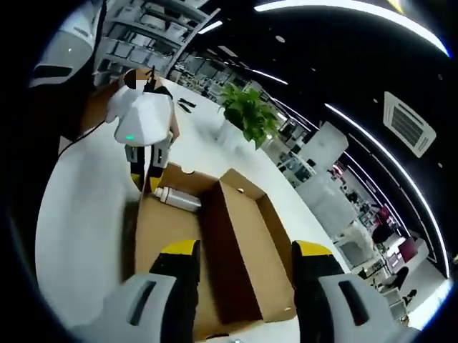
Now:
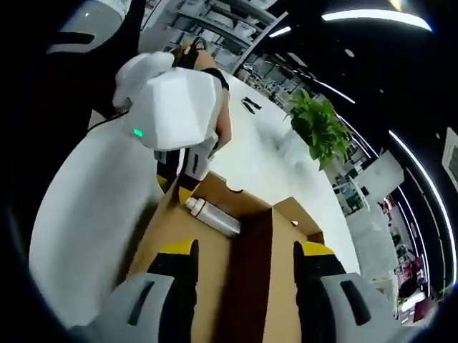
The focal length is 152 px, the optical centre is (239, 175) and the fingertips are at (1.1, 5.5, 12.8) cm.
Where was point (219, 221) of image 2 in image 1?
[184, 200]
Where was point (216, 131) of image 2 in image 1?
[170, 130]
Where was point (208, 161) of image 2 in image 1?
[168, 152]
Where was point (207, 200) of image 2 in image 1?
[169, 186]
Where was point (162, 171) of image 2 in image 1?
[135, 169]
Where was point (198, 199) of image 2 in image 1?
[163, 187]
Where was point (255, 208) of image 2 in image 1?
[209, 184]
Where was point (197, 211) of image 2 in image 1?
[165, 197]
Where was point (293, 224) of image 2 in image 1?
[239, 191]
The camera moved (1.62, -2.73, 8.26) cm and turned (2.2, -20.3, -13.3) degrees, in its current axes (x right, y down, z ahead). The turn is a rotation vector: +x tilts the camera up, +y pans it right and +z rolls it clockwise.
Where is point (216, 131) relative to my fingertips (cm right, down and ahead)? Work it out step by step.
In image 1: (170, 130)
Lens distortion: too large to triangulate
Depth ≈ 16.9 cm
Right of the camera ≈ -2.7 cm
Down from the camera ≈ -5.0 cm
Offset = (right, down, depth) - fingertips = (-2.7, -5.0, 16.9) - (1.1, 5.5, 12.8) = (-3.8, -10.5, 4.1) cm
Between the fingers? no
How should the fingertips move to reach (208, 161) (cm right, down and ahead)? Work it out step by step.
In image 1: (168, 152)
Lens distortion: too large to triangulate
Depth ≈ 17.4 cm
Right of the camera = (x - centre x) * depth / focal length = (208 - 239) * 17.4 / 152 = -3.5 cm
Down from the camera = (y - centre y) * depth / focal length = (161 - 175) * 17.4 / 152 = -1.6 cm
Offset = (right, down, depth) - fingertips = (-3.5, -1.6, 17.4) - (1.1, 5.5, 12.8) = (-4.6, -7.1, 4.6) cm
Between the fingers? no
